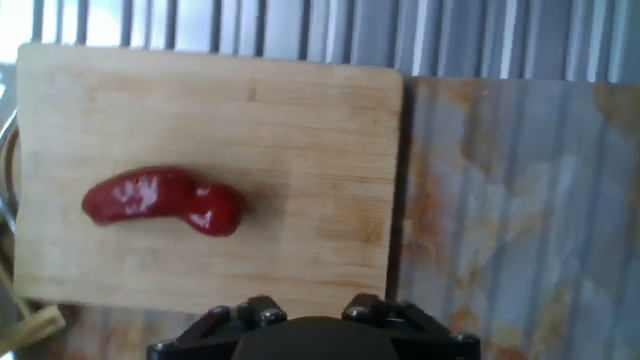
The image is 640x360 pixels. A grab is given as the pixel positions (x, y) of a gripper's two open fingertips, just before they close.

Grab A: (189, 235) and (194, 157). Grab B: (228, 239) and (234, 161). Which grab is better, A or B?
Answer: A

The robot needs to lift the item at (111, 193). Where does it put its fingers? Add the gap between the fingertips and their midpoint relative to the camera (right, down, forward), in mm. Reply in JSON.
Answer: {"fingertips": [[166, 228], [170, 153]], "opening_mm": 64, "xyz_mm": [-130, 13, 381]}

